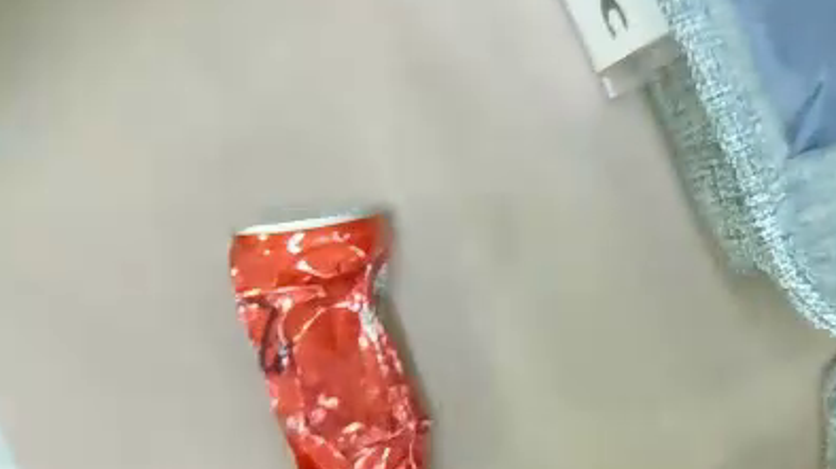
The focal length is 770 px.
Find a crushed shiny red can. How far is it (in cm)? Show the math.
Location: (336, 389)
Endpoints: (271, 409), (415, 381)
Size in pixels = √((415 − 271)² + (409 − 381)²) = 147 px
Actual size ≈ 4.8 cm
Distance from the camera = focal length × actual size ÷ size in pixels = 770 × 4.8 ÷ 147 = 25.1 cm
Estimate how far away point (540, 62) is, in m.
0.250
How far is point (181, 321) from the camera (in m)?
0.286
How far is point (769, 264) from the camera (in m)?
0.178
